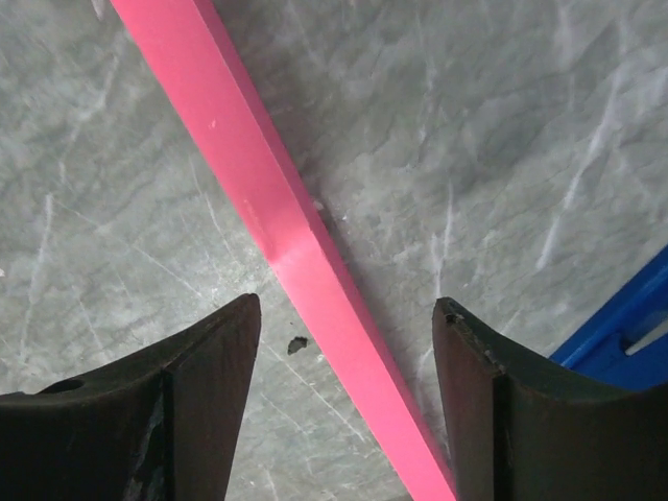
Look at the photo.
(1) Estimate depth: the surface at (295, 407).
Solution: ~23.3 cm
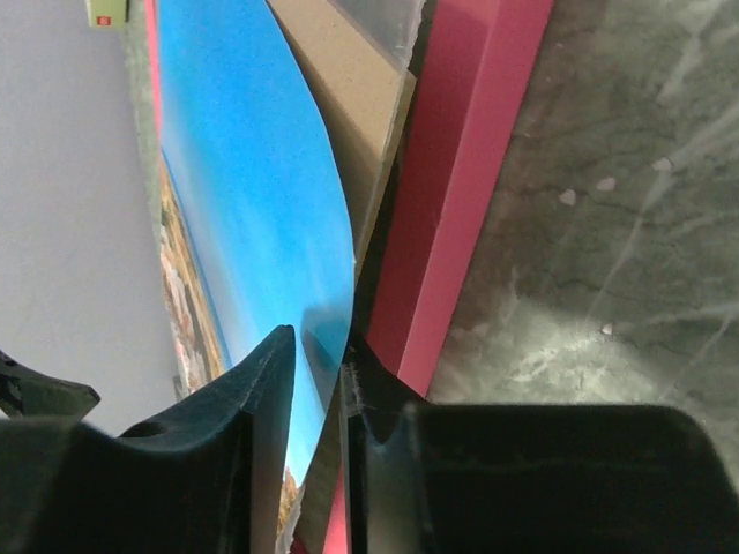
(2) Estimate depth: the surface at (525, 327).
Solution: ~15.6 cm
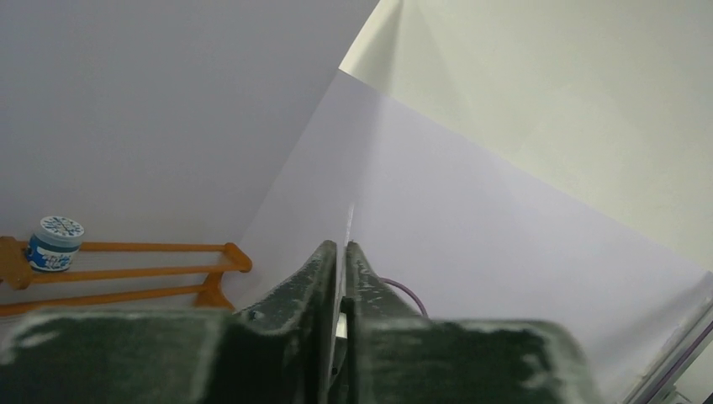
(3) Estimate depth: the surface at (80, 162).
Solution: ~61.8 cm
